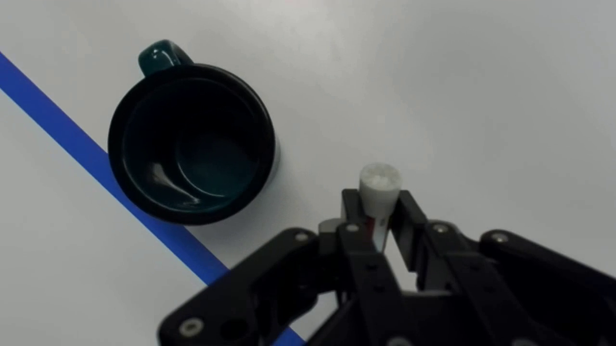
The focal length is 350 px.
Do you know how wide the mug at (192, 144) is?
approximately 104 mm

How far is the marker at (380, 194) to the mug at (192, 144)?
approximately 199 mm

Tell me: the mug at (192, 144) or the marker at (380, 194), which is nearer the camera?
the marker

